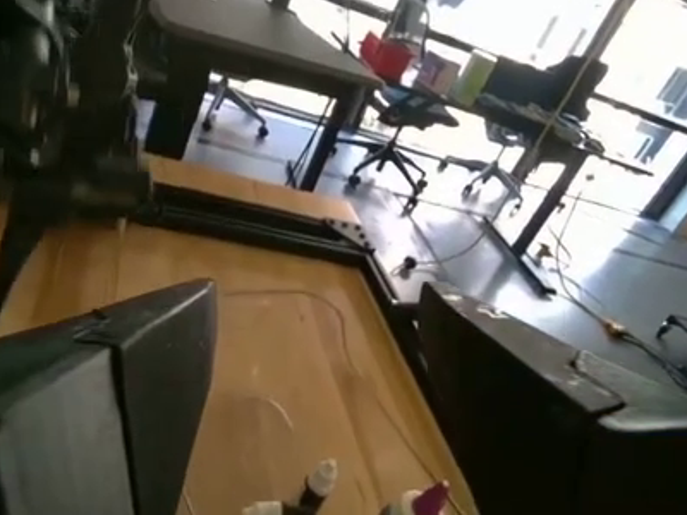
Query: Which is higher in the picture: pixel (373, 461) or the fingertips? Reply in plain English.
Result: The fingertips are higher in the picture.
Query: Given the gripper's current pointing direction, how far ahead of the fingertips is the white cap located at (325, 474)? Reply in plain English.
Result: Along the gripper's pointing direction, the white cap located at (325, 474) lies ahead of the fingertips by 21.1 cm.
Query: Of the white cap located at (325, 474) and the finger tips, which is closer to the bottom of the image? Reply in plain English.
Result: The white cap located at (325, 474) is nearer the bottom of the image than the finger tips.
